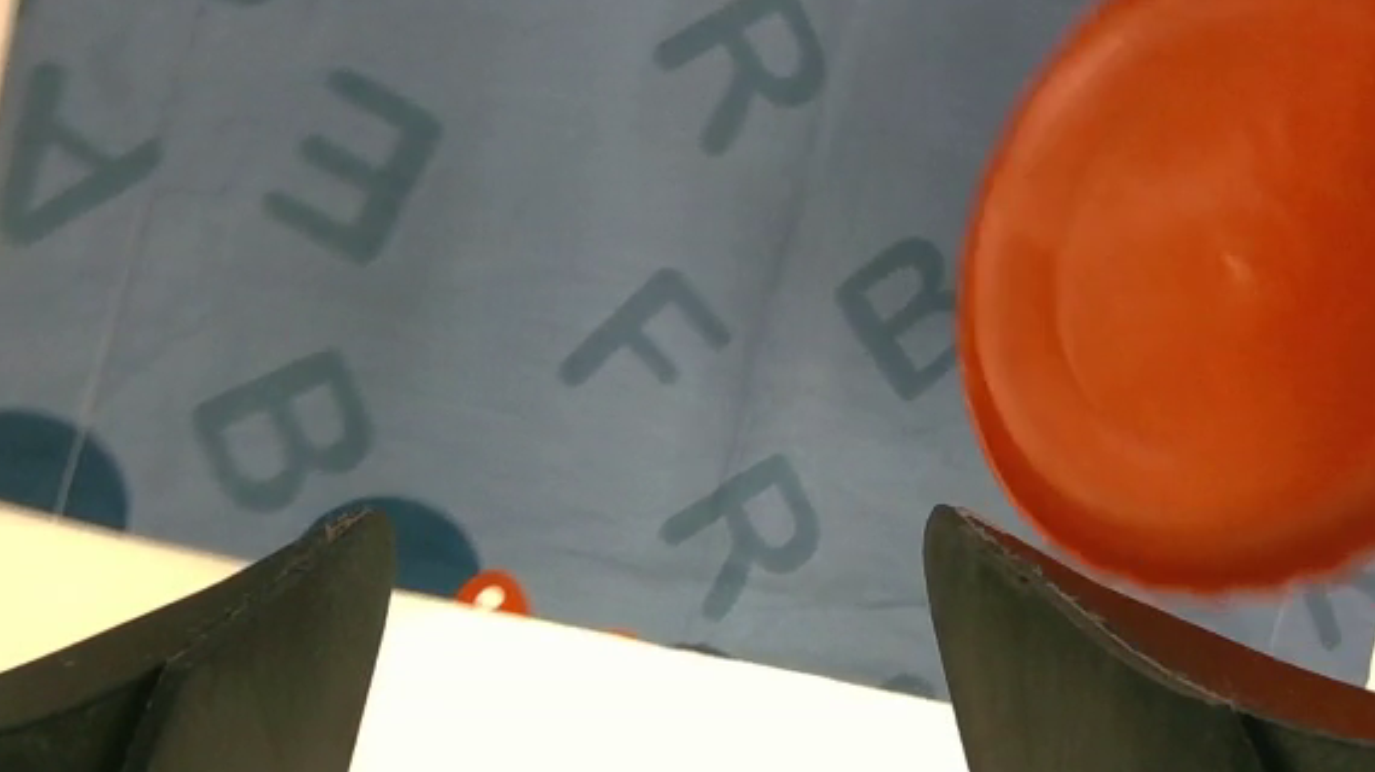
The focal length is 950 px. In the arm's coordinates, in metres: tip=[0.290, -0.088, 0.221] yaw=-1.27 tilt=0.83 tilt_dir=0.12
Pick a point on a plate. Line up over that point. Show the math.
Plate: pixel (1214, 290)
Going straight down, the gripper lands at: (556, 435)
Gap right in the image: about 0.168 m
Gap up in the image: about 0.045 m
Image right, in the arm's axes = (cos(yaw), sin(yaw)) = (cos(-1.27), sin(-1.27)) = (0.296, -0.955)
Image up, in the arm's axes = (-sin(yaw), cos(yaw)) = (0.955, 0.296)
Move = gap right * image right + gap up * image up = 0.168 * (0.296, -0.955) + 0.045 * (0.955, 0.296) = (0.093, -0.147) m
New position = tip + move = (0.290, -0.088) + (0.093, -0.147) = (0.383, -0.235) m
Distance to move = sqrt(0.093^2 + (-0.147)^2) = 0.174 m
Lined up to begin with (within 0.02 m)? 0.174 >= 0.02, so no
